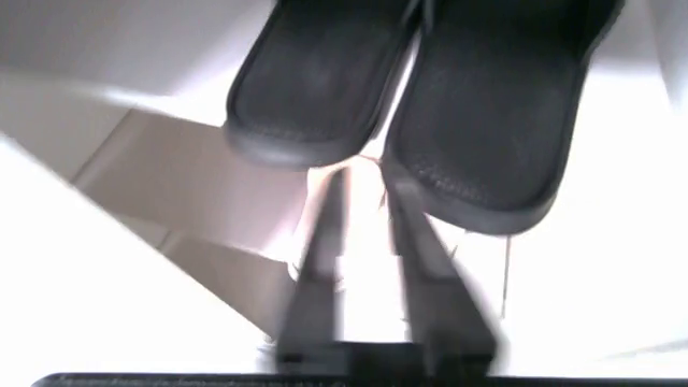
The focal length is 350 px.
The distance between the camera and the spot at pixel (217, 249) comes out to 40.3 cm.
